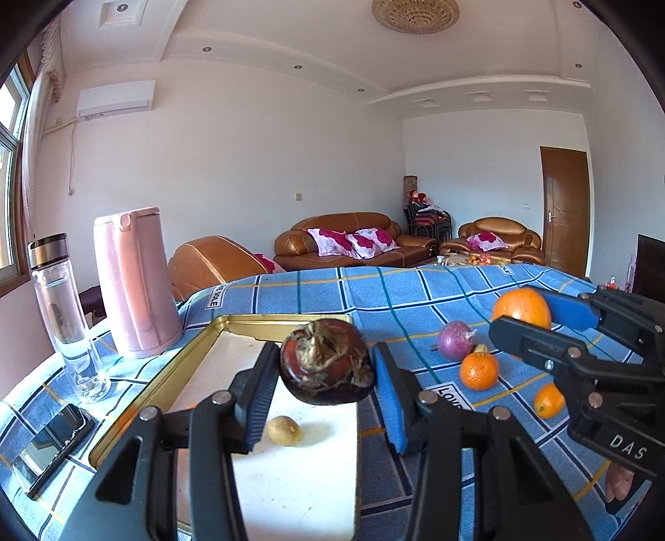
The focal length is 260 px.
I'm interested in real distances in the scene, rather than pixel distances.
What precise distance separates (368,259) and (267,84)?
239.9cm

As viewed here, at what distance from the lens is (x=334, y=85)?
2.795 meters

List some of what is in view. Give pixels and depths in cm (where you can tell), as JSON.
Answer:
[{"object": "bench", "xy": [374, 286], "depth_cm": 45.1}, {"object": "glass bottle", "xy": [67, 316]}, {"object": "gold-rimmed tray", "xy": [166, 374], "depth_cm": 21.6}, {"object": "small tan fruit", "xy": [284, 430], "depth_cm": 17.7}, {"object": "dark mangosteen", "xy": [325, 361], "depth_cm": 10.0}, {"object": "phone", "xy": [52, 447]}]

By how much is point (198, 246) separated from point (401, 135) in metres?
4.373

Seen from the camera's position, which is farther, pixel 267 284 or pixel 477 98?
pixel 477 98

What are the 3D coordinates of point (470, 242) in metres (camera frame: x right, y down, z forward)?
(1.980, -0.576, 3.032)

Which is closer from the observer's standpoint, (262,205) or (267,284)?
(267,284)

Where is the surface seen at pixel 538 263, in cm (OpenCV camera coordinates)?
(273.2, -26.9, 238.8)

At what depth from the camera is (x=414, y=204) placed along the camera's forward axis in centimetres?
386.6

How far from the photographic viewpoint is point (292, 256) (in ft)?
8.471

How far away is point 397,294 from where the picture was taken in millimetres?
437

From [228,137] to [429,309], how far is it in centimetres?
262.6

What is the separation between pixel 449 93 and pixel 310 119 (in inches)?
86.82

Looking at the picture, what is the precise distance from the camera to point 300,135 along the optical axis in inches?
107.44

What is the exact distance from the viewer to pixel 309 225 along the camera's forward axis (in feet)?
9.347

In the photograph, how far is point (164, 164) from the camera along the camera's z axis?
5.938ft

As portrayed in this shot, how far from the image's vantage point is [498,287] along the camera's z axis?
1.425ft

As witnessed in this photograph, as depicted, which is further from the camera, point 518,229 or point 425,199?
point 425,199
